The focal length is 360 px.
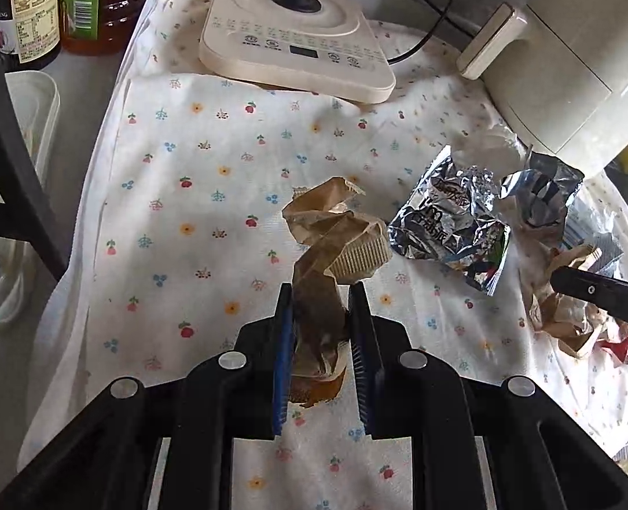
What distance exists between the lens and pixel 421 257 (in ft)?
0.740

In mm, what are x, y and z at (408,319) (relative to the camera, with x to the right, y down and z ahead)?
(55, 39, 205)

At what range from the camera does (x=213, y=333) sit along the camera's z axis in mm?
165

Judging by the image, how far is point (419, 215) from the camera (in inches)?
8.81

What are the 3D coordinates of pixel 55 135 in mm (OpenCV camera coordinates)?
(-168, -70, 176)

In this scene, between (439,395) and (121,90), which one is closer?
(439,395)

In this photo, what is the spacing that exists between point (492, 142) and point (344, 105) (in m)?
0.144

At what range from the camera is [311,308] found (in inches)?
4.40

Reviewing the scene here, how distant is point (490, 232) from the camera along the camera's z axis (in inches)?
8.56

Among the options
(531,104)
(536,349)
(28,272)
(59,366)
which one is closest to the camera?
(59,366)

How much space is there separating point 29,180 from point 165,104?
15.0 cm

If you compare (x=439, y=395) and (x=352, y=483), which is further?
(x=352, y=483)

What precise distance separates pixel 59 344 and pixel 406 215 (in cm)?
20.2

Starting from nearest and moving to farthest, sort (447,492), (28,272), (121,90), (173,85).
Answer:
(447,492)
(28,272)
(121,90)
(173,85)

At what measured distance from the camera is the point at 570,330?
0.718ft

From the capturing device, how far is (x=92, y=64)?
0.213 metres

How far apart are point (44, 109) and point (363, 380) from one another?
0.769 feet

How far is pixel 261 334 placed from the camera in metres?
0.096

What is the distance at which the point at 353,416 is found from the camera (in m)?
0.168

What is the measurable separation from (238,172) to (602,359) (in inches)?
14.06

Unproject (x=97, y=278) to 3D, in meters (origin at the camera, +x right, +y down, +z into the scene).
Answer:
(-0.104, 0.015, 0.150)

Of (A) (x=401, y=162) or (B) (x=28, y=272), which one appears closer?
(B) (x=28, y=272)

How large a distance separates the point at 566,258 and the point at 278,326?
0.813 ft
